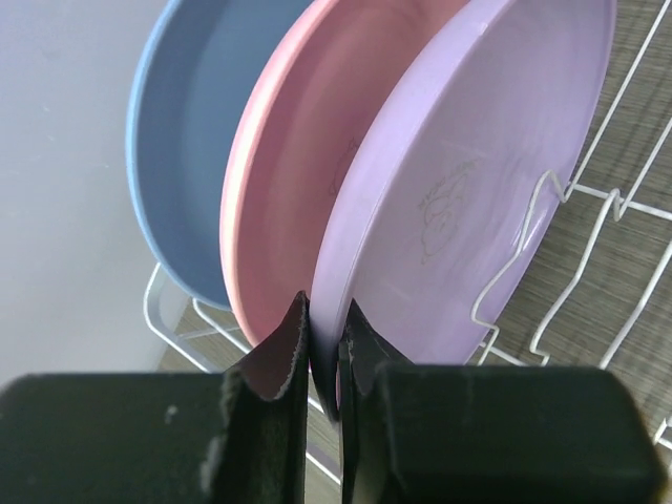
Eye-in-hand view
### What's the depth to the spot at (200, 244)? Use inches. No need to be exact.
8 in

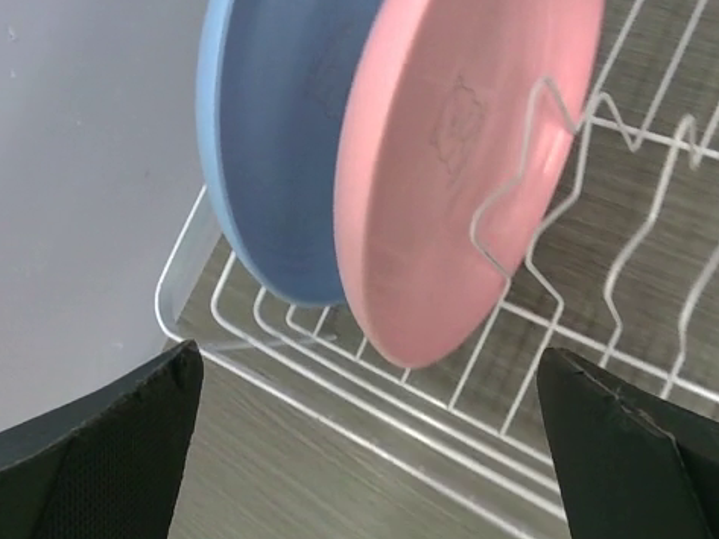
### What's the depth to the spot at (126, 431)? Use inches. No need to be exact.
4 in

